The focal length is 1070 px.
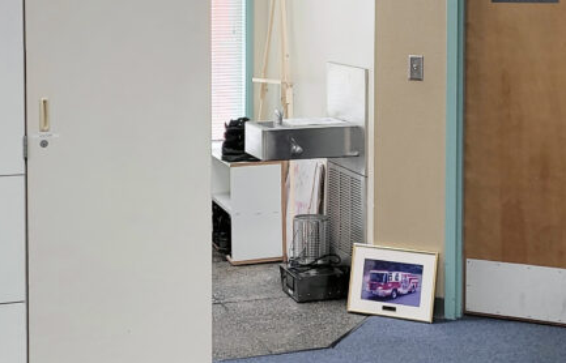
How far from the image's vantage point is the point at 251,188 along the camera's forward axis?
18.9 feet

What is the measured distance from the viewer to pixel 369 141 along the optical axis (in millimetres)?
4981

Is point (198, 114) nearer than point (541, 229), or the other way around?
point (198, 114)

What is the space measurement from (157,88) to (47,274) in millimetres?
678

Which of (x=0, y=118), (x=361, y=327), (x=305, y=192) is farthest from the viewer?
(x=305, y=192)

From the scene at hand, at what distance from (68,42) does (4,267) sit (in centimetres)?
72

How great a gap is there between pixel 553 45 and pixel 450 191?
79 centimetres

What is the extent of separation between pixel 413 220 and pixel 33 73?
223 centimetres

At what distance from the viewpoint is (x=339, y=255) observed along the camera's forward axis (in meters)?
5.38

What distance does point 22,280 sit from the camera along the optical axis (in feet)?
10.8

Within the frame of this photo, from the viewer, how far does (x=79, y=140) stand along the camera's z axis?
331 cm

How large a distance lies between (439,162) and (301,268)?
0.87m

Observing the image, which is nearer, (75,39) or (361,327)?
(75,39)

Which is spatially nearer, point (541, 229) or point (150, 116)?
point (150, 116)

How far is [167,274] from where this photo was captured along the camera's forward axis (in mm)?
3472

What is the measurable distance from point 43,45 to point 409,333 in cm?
220

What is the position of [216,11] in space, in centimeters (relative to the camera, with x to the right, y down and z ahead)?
(-40, -103, 637)

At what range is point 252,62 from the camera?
6.38 metres

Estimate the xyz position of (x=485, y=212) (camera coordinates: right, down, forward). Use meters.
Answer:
(0.91, 0.14, 4.85)

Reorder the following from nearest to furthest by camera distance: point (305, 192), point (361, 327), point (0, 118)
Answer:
point (0, 118) < point (361, 327) < point (305, 192)

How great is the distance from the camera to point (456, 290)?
16.0 ft

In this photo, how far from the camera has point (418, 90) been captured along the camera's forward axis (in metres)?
4.83

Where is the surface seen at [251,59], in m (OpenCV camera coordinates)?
(-0.19, -0.73, 6.38)
